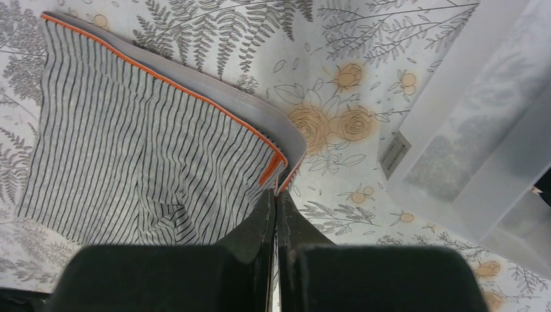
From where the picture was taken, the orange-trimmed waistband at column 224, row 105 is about 23.9 cm away.
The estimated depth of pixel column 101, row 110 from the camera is 26.0 cm.
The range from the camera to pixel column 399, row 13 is 19.9 cm.
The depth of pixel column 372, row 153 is 23.7 cm.
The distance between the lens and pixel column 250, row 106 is 23.6 cm.
